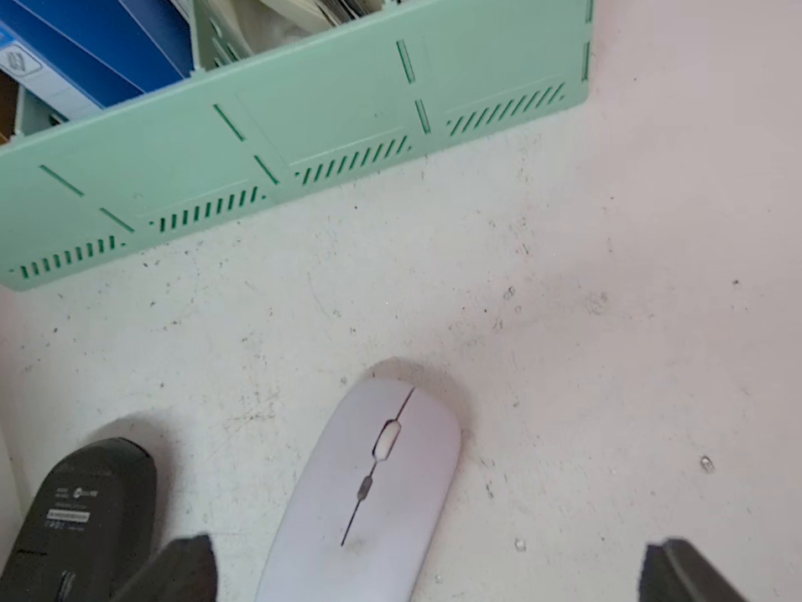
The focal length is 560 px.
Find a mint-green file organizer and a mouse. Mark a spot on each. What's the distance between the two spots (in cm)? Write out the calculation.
Mint-green file organizer: at (445, 69), depth ≈ 25.0 cm
Mouse: at (361, 513), depth ≈ 21.3 cm
Offset across the image ≈ 17.1 cm
Depth offset = 25.0 − 21.3 = 3.7 cm
Total distance = √(offset across the image² + depth offset²) = √(17.1² + 3.7²) = 17.5 cm
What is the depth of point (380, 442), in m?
0.224
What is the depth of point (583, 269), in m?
0.260
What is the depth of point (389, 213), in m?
0.290
